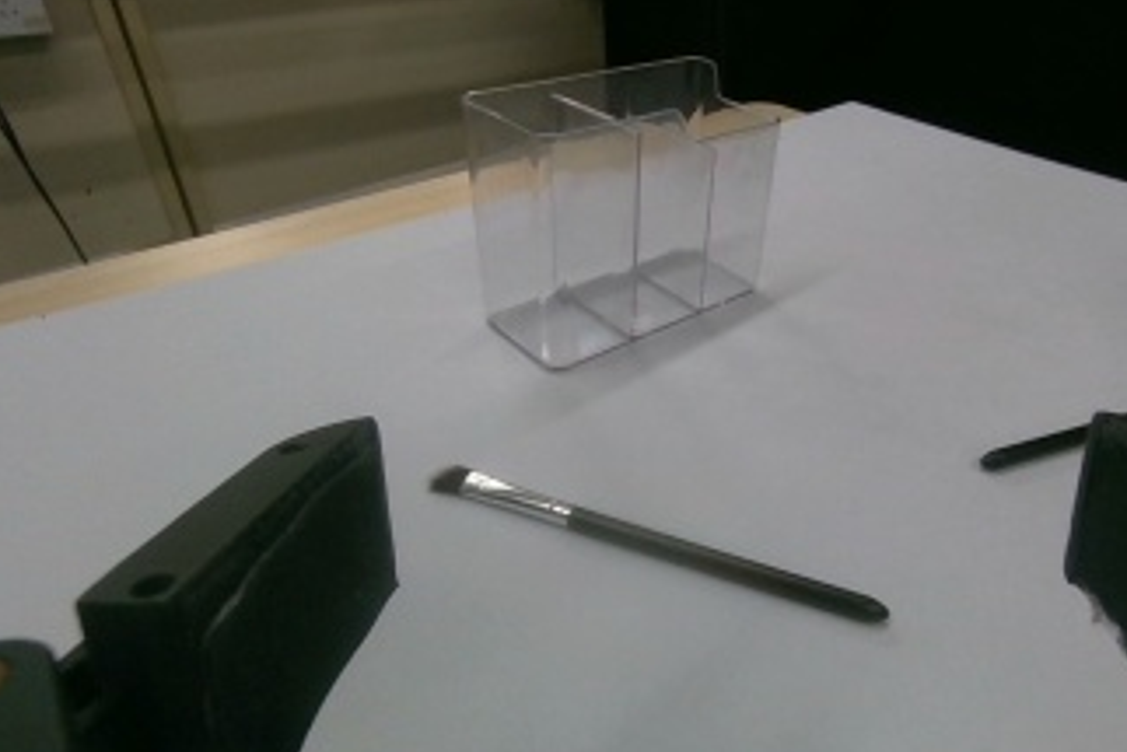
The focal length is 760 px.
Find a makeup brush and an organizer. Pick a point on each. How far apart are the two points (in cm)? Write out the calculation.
Makeup brush: at (460, 480), depth ≈ 26.2 cm
Organizer: at (621, 162), depth ≈ 28.4 cm
Gap in the image plane ≈ 12.9 cm
Depth gap = 28.4 − 26.2 = 2.2 cm
Straight-line distance = √(gap in the image plane² + depth gap²) = √(12.9² + 2.2²) = 13.1 cm
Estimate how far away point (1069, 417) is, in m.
0.31
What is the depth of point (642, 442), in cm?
28.5
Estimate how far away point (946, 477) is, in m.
0.28
